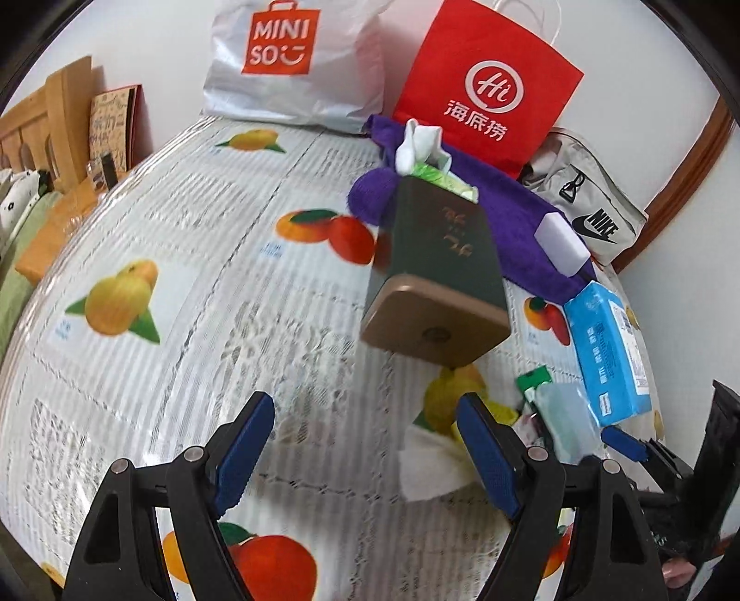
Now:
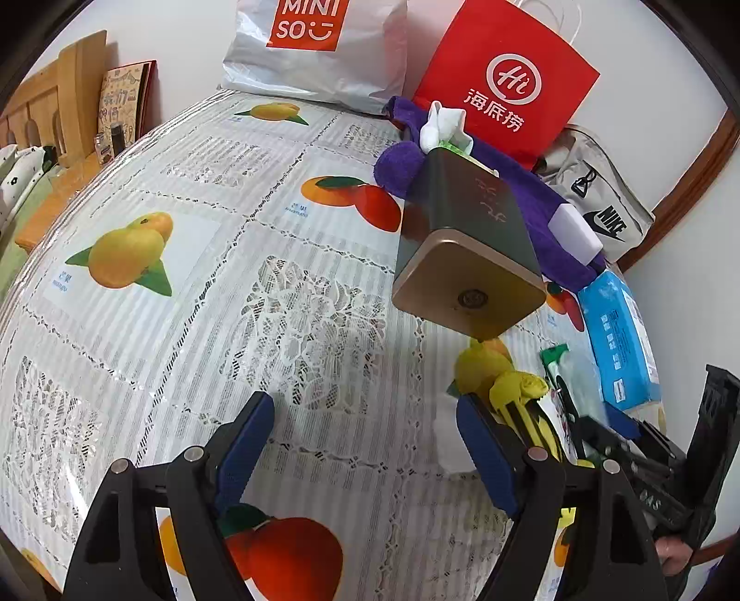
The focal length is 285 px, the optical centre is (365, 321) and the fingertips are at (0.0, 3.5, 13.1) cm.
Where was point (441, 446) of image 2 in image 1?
[406, 474]
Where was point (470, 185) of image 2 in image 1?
[436, 217]
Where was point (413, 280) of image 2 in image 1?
[376, 320]
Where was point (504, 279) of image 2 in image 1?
[464, 317]
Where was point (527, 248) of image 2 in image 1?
[493, 280]
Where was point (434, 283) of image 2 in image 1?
[397, 322]
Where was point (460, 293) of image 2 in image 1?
[424, 331]
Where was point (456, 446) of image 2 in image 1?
[422, 473]
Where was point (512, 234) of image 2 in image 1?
[478, 266]
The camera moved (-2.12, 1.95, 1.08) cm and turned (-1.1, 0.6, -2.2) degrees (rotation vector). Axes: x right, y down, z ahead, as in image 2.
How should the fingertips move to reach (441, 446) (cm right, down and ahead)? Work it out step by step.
Match in image 1: (406, 474)
Lens distortion: large, but it has little effect on this depth
Without the rotation = (406, 474) rotated by (1.1, -0.6, 2.2) degrees = (397, 468)
Parallax in x = 397 - 441 = -44 px
Pixels from centre = 397 - 365 = 32 px
Depth = (focal length * move right - pixels from centre * move ahead) / parallax = (285 * (-2.12) - 32 * 1.08) / (-44) = (-604.2 - 34.56) / (-44) = -638.76 / (-44) = 14.5 cm
Right of the camera ~ 4.3 cm
Down from the camera ~ 7.0 cm
From the fingertips = (right, down, depth) - fingertips = (4.3, 7.0, 14.5) - (0.0, 3.5, 13.1) = (4.3, 3.5, 1.4) cm
Would the fingertips close on that exact spot? no
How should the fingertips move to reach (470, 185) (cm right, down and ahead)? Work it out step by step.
Match in image 1: (436, 217)
Lens distortion: too large to triangulate
Depth by eye ~ 16.2 cm
Right of the camera ~ 6.9 cm
Down from the camera ~ -8.9 cm
From the fingertips = (right, down, depth) - fingertips = (6.9, -8.9, 16.2) - (0.0, 3.5, 13.1) = (6.9, -12.4, 3.1) cm
Would the fingertips close on that exact spot? no
